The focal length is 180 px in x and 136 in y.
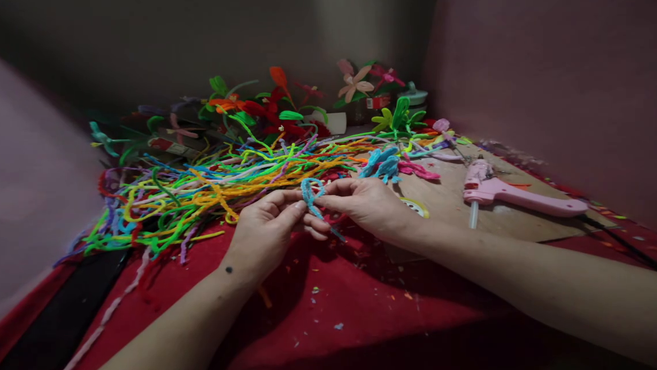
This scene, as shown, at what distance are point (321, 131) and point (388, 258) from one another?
397 millimetres

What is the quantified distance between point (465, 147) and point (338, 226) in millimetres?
322

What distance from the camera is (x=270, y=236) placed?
167mm

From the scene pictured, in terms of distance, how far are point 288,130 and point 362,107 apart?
250 millimetres

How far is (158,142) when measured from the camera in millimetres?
395

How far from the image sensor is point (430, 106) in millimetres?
422

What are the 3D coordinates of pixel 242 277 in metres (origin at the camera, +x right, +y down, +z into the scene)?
(-0.072, 0.102, 0.156)

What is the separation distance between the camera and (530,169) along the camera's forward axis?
29.6 centimetres

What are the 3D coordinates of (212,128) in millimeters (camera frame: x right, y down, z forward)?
(-287, -185, 432)

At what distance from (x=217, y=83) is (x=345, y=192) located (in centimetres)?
40.4

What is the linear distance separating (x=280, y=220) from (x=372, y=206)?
0.299 ft

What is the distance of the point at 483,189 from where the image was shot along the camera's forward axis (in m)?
0.250

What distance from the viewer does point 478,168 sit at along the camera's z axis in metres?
0.276

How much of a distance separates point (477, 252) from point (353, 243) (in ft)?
0.425

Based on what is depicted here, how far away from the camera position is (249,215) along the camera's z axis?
18.0cm

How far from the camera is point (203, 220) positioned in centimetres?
29.7

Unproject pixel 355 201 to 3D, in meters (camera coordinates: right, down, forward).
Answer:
(0.027, 0.022, 0.185)

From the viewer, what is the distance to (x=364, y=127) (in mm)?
487
